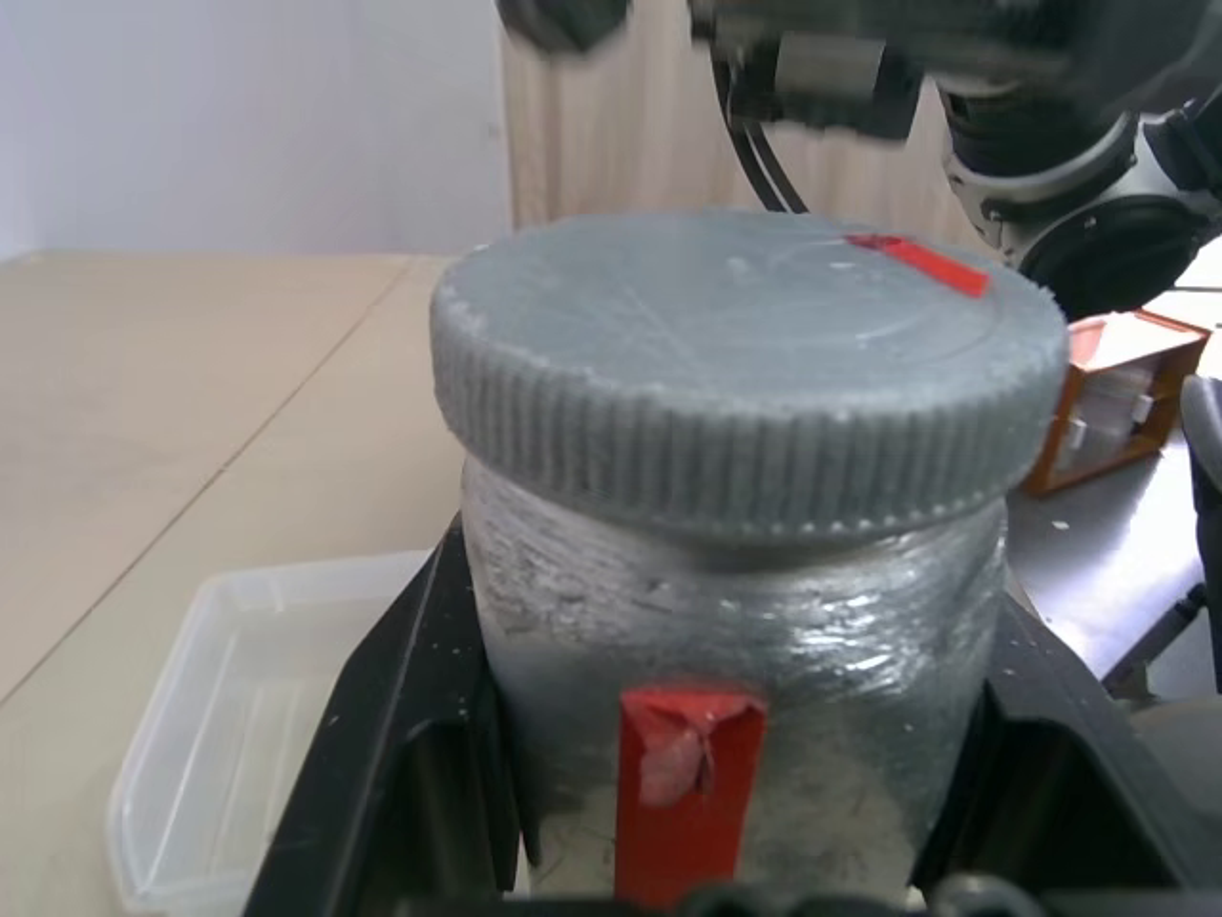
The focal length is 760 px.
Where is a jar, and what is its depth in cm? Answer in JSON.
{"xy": [749, 438], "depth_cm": 5.2}
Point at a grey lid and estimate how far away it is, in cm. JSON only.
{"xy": [837, 428], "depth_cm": 5.2}
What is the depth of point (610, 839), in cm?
6.4
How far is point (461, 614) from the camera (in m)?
0.068
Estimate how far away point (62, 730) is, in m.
0.252
